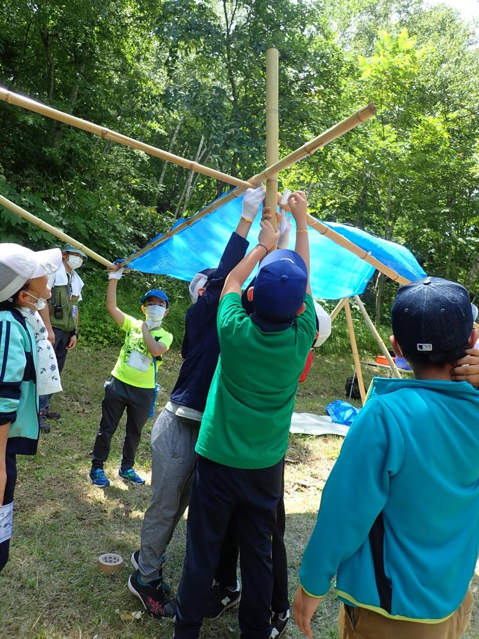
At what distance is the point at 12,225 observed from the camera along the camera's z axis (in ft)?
25.9

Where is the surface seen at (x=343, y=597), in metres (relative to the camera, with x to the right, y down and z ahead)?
(0.30, 0.80, 1.32)

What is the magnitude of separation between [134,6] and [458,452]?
531 inches

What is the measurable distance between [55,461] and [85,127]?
10.1 ft

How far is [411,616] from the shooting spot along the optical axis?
1236mm

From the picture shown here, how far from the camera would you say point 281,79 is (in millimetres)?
9641

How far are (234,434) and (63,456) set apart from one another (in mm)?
2998

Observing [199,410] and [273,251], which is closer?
[273,251]

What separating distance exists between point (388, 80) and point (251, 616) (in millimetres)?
12544

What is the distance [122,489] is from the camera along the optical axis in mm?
3811

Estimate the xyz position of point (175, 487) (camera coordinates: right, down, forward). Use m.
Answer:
(-0.32, 0.85, 2.32)

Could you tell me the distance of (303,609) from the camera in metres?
1.38

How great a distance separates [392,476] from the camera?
4.15 feet

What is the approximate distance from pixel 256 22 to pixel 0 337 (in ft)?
31.7

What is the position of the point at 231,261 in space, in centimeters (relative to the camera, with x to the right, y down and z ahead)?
(-3, -27, 212)

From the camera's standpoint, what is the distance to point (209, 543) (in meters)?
1.95

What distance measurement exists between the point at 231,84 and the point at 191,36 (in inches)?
53.2

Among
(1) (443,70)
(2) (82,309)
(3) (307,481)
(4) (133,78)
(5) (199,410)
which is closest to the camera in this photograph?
(5) (199,410)

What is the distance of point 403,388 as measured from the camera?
4.32ft

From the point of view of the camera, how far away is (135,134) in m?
13.2

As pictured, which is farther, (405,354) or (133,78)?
(133,78)

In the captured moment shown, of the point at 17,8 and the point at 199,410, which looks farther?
the point at 17,8

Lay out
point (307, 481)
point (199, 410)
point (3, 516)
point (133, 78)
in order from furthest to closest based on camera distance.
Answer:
1. point (133, 78)
2. point (307, 481)
3. point (199, 410)
4. point (3, 516)
